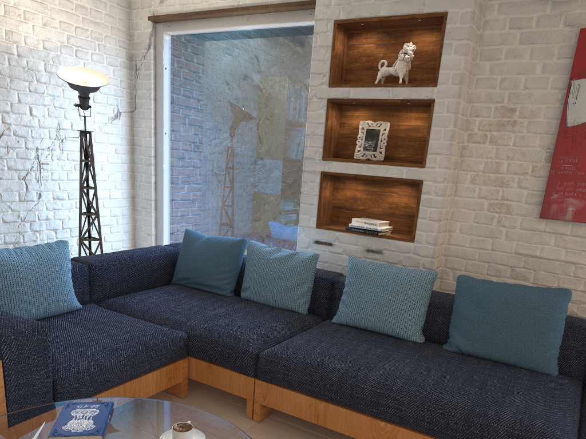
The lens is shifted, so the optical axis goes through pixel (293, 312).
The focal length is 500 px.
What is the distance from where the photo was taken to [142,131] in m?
4.21

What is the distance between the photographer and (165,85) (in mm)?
4072

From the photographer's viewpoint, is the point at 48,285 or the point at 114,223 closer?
the point at 48,285

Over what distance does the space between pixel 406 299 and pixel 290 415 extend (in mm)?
883

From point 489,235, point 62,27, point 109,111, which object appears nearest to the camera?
point 489,235

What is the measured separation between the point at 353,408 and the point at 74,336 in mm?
1377

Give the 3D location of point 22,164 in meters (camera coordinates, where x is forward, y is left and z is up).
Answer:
(3.53, 1.91, 1.05)

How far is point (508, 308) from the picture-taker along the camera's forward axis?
8.02 feet

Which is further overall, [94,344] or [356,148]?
[356,148]

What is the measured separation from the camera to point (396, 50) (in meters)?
3.02

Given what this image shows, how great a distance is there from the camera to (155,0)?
3.87 m

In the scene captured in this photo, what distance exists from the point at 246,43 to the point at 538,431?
3.24m

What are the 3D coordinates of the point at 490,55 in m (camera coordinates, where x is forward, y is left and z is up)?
(2.78, -1.10, 1.43)

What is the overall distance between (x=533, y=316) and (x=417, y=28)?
1828mm

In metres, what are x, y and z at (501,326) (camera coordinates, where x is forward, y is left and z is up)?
(2.46, -1.02, -0.07)

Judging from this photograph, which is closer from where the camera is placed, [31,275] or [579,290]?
[31,275]

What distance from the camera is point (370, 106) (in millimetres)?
3178

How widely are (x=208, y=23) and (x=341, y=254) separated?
2.04 m

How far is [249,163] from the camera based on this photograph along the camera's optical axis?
385cm

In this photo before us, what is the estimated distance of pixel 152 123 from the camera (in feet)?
13.6

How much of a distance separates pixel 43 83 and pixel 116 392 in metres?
2.51

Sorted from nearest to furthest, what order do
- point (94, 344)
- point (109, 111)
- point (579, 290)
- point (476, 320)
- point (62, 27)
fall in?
point (94, 344) → point (476, 320) → point (579, 290) → point (62, 27) → point (109, 111)

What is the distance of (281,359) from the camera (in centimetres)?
244
